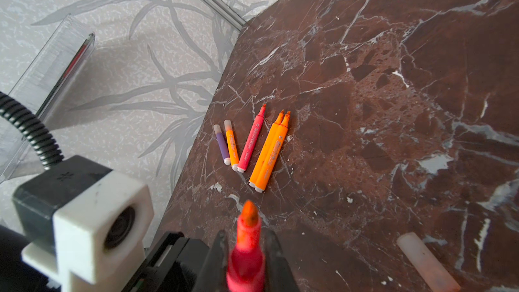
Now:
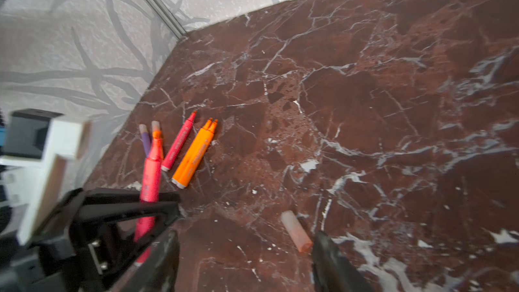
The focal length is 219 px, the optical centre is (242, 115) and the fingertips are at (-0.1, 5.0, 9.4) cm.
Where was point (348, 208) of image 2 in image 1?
out of view
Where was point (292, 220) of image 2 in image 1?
[419, 248]
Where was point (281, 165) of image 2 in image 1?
[386, 164]
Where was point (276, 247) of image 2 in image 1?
[394, 283]
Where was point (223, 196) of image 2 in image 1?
[309, 204]
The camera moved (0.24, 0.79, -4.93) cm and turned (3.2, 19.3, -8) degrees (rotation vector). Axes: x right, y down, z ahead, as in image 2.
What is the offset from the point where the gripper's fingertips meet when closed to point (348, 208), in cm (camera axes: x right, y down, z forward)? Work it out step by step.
Match in image 1: out of view, so can't triangulate
Depth ≈ 22.2 cm
Right of the camera ≈ 10.7 cm
Down from the camera ≈ 8.9 cm
Offset = (right, down, depth) - fingertips = (10.7, 8.9, 22.2) - (-0.1, 5.0, 9.4) = (10.8, 3.9, 12.8) cm
Between the fingers? no
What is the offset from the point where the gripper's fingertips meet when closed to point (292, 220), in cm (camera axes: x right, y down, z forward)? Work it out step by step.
Match in image 1: (419, 248)
Lens distortion: small
Without the rotation = (419, 248) rotated by (-3.2, -19.3, 8) degrees = (307, 257)
Disparity in y = 257 - 220 = 37 px
Pixels from centre = 257 - 115 = 142 px
Depth = (focal length · move down - pixels from centre · move ahead) / disparity = (219 · 0.79 - 142 · (-4.93)) / 37 = (173.01 - (-700.06)) / 37 = 873.07 / 37 = 23.6 cm
Right of the camera ≈ 5.4 cm
Down from the camera ≈ 10.6 cm
Offset = (right, down, depth) - fingertips = (5.4, 10.6, 23.6) - (-0.1, 5.0, 9.4) = (5.5, 5.6, 14.2) cm
Between the fingers? no
